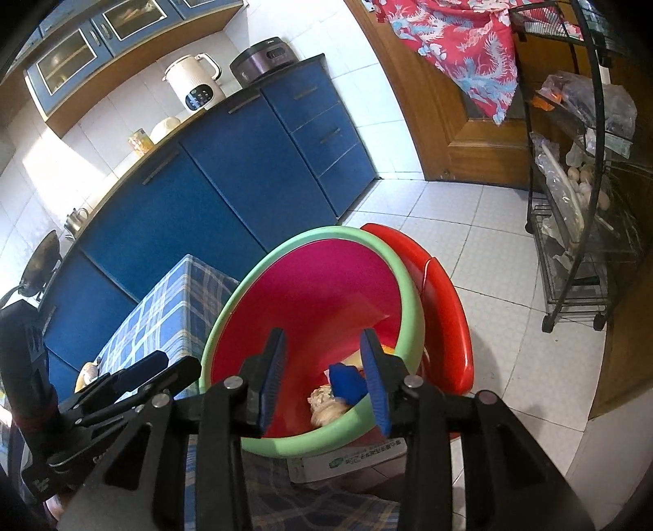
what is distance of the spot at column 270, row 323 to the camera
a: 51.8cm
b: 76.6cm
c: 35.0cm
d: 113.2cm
c

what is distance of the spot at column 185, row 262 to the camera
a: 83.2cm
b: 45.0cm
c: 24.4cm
b

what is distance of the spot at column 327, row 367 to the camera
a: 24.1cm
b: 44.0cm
b

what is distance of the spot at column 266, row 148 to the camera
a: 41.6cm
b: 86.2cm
b

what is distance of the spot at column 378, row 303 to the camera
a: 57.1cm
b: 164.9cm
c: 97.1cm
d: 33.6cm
d

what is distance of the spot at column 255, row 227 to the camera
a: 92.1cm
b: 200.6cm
a

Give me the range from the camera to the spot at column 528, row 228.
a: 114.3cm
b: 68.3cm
b

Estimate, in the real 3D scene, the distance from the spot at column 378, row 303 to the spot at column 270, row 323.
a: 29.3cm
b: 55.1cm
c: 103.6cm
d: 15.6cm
d

